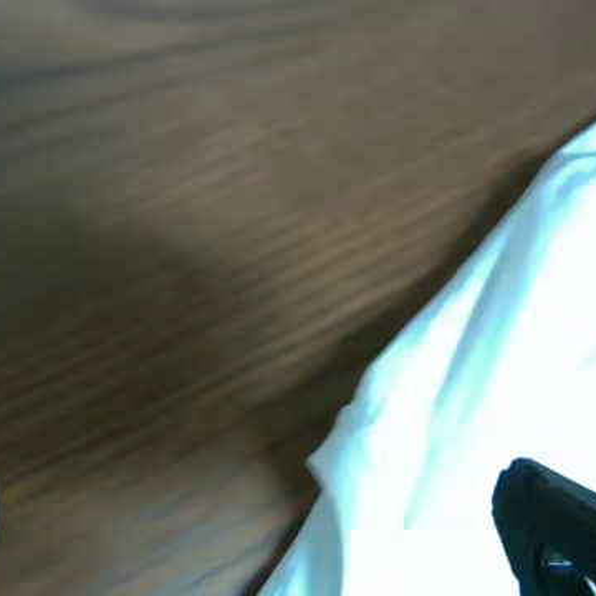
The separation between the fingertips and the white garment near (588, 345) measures 13 centimeters.
